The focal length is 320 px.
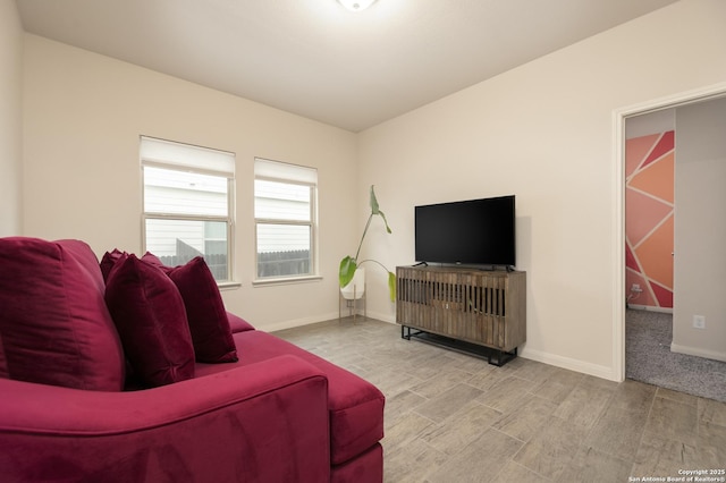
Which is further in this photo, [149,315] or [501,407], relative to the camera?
[501,407]

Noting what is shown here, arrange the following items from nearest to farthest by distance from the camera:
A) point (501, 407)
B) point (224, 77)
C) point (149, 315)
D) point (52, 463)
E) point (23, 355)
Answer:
point (52, 463) < point (23, 355) < point (149, 315) < point (501, 407) < point (224, 77)

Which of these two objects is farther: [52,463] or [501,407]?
[501,407]

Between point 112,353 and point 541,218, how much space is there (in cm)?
306

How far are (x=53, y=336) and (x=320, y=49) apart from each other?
8.85 feet

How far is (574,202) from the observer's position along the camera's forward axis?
2.66 metres

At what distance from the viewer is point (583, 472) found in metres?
1.47

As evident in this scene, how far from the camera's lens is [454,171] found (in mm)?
3514

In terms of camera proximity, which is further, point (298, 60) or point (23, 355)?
point (298, 60)

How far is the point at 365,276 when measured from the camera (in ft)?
15.0

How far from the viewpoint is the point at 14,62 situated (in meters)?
2.16

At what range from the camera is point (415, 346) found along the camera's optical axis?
327cm

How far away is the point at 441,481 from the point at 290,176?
3.51m

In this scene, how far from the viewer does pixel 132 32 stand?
2.49 m

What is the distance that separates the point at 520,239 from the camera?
2.99 m

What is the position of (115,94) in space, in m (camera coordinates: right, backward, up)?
(-2.23, -2.87, 1.32)

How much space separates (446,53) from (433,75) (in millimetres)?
359

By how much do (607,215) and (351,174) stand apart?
3124 mm

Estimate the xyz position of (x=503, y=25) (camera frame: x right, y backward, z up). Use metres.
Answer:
(1.06, -2.40, 1.63)

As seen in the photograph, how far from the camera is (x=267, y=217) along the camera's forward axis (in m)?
3.91

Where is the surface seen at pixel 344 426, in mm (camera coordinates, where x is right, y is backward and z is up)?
(-63, -1065, -620)

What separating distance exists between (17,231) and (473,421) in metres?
3.39

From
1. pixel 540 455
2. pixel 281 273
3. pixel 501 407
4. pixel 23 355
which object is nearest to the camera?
pixel 23 355
